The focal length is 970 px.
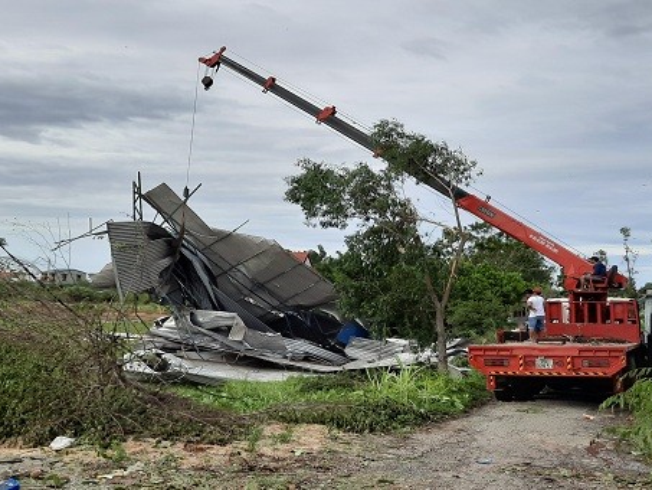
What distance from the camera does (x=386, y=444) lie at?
11.9 metres

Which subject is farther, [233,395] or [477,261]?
[477,261]

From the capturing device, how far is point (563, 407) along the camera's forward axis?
638 inches

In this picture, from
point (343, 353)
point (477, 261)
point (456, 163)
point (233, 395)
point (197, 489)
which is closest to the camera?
point (197, 489)

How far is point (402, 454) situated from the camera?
442 inches

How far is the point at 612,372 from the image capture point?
1508 centimetres

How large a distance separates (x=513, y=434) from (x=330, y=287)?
1231 centimetres

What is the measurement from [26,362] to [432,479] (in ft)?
17.6

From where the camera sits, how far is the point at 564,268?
19344mm

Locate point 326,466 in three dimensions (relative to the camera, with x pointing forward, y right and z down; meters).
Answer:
(10.23, 0.00, 2.34)

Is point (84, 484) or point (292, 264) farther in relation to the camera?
point (292, 264)

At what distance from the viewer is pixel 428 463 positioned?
10.6 metres

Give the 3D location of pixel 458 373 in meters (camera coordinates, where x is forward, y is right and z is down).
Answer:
(19.26, 2.63, 2.56)

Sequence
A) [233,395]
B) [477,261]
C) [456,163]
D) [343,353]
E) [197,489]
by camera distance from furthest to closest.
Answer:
1. [477,261]
2. [343,353]
3. [456,163]
4. [233,395]
5. [197,489]

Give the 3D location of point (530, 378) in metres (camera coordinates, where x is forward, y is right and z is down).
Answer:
(16.53, 3.49, 2.27)

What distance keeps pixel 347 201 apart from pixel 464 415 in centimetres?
560

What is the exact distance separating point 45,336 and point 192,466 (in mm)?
3402

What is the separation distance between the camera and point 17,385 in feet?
38.1

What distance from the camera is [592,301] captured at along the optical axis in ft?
58.5

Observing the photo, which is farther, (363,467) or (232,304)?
(232,304)

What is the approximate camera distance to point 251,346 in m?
20.6

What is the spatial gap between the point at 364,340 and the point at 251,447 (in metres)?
12.6

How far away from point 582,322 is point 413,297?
332 centimetres
